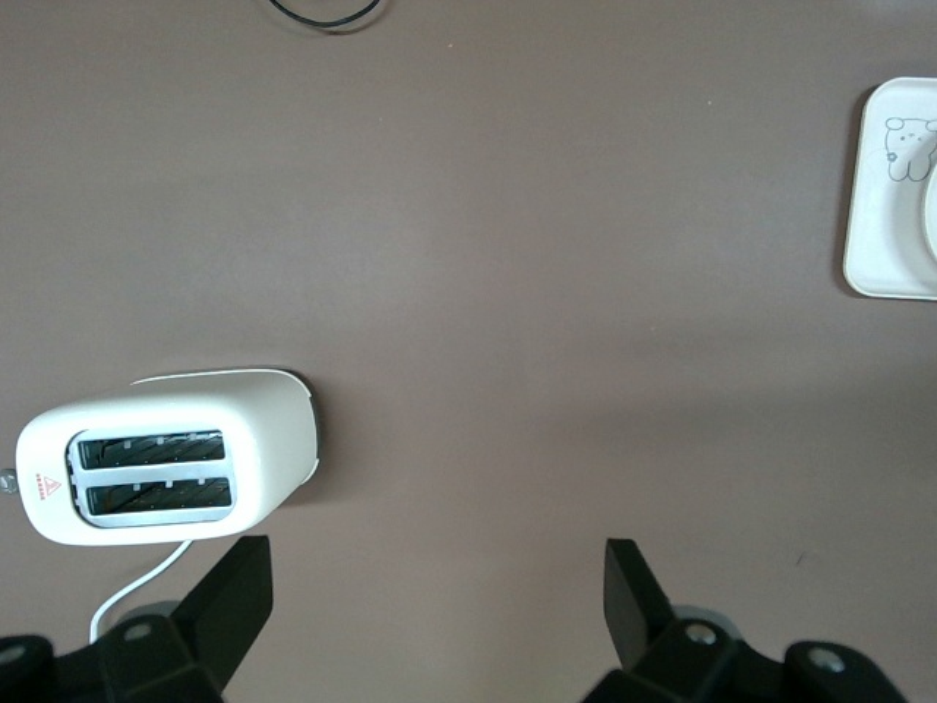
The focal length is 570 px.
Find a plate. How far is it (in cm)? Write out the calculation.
Position in the image: (889, 262)
Edge pixels: (890, 81), (890, 296)
Apparent size = 296 − 81 = 215 px
Real size ≈ 22.1 cm
Distance from the camera = focal length × real size ÷ apparent size = 570 × 22.1 ÷ 215 = 58.6 cm
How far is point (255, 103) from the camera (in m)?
0.61
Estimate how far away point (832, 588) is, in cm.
64.2
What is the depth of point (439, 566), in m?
0.65
